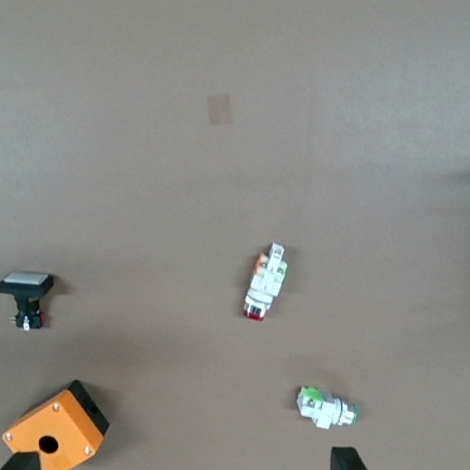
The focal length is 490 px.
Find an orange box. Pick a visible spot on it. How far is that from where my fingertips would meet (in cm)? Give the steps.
Where the fingertips would meet: pixel (189, 461), depth ≈ 16.4 cm
Orange box: pixel (62, 428), depth ≈ 51.1 cm
Forward = object depth - fingertip depth = 51.1 - 16.4 = 34.7 cm
Right of the fingertips ≈ -15.5 cm
Down from the fingertips ≈ 9.8 cm
Straight-line distance = √(forward² + right² + down²) = √(34.7² + (-15.5)² + 9.8²) = 39.2 cm
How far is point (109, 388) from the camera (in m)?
0.572
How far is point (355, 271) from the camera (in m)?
0.537
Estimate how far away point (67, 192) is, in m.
0.530
